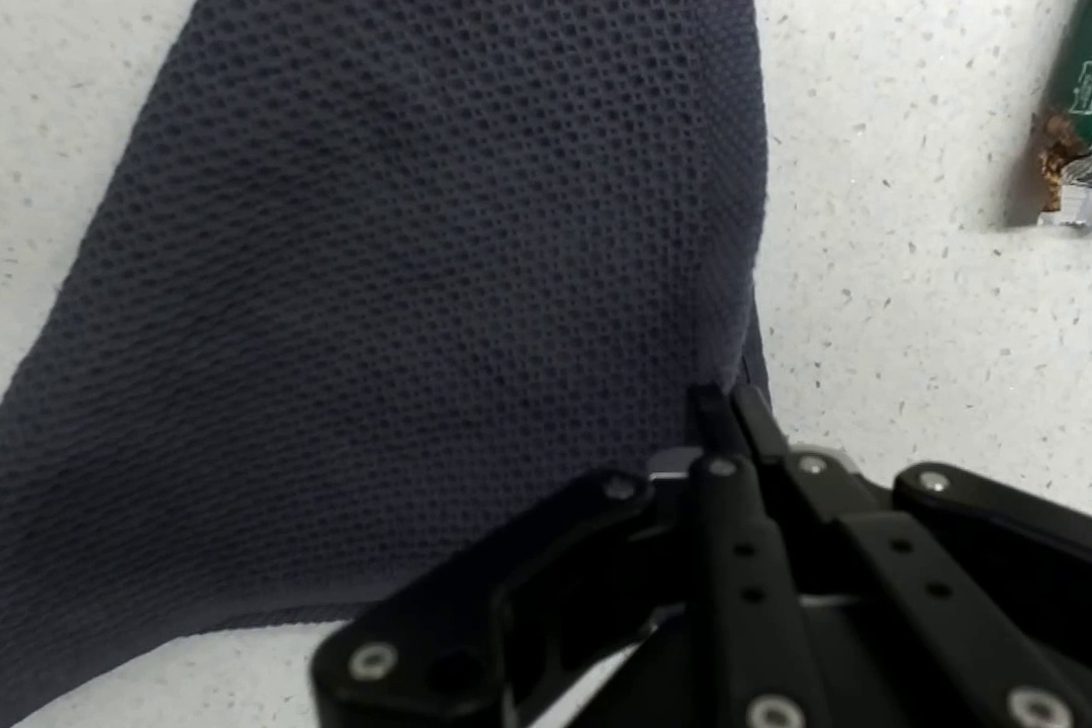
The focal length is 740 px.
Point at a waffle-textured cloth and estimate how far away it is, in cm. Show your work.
Position in the image: (402, 304)
Edge pixels: (21, 364), (761, 364)
Apparent size = 761 - 21 = 740 px
Real size: about 21.9 cm
Distance = focal length * real size / apparent size = 740 * 21.9 / 740 = 21.9 cm
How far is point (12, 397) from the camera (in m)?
0.21
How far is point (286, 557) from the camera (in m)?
0.25
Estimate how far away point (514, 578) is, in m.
0.10
